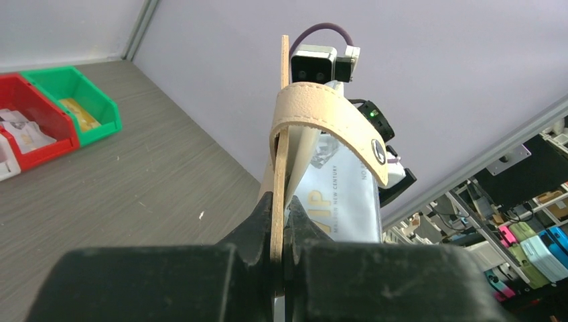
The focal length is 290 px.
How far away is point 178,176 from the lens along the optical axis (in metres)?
0.791

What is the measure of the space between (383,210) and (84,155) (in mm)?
841

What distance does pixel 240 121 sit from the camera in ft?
3.158

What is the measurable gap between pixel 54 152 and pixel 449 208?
3.730ft

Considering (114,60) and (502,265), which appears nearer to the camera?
(114,60)

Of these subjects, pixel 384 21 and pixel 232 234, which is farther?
pixel 384 21

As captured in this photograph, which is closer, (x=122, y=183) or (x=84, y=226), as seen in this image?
(x=84, y=226)

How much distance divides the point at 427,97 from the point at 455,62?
0.338 feet

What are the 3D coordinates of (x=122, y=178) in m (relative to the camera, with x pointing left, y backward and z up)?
(0.381, -0.679, -0.036)

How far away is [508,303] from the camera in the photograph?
386.5 cm

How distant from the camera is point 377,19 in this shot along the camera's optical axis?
73.3 cm

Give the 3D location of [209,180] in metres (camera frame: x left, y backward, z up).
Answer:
(0.218, -0.856, -0.053)

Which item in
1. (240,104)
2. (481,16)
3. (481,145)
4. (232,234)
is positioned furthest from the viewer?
(240,104)

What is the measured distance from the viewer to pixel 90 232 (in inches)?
21.99

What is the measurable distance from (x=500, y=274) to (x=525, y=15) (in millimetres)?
4333

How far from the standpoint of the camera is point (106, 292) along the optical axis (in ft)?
0.100

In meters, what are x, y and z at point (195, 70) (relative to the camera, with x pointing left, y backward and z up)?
(0.290, -0.943, 0.302)

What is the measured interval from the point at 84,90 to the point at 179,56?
0.329m

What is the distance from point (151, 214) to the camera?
0.667 metres

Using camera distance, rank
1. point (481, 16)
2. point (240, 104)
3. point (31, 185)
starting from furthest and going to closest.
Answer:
point (240, 104), point (481, 16), point (31, 185)

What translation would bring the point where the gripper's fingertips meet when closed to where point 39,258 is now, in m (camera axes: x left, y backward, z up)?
(0.409, -0.334, -0.144)

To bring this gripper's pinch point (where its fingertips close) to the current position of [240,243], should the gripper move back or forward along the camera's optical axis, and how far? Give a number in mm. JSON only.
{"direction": "back", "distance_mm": 67}

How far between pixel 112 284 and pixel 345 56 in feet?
0.932

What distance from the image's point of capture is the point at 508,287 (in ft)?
12.551

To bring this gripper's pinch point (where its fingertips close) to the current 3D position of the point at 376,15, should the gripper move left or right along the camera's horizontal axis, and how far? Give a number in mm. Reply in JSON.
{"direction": "right", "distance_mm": 237}

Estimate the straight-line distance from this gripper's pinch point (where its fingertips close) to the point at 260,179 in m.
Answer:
0.863

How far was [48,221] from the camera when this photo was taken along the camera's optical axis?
0.525 metres
